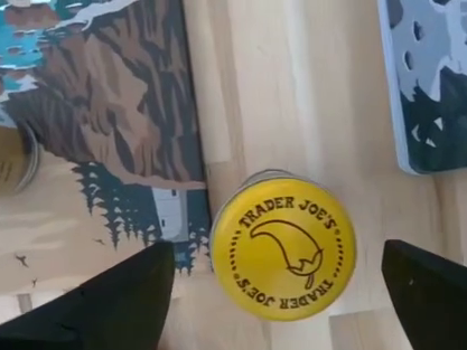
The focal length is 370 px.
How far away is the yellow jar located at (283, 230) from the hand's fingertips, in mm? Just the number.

15

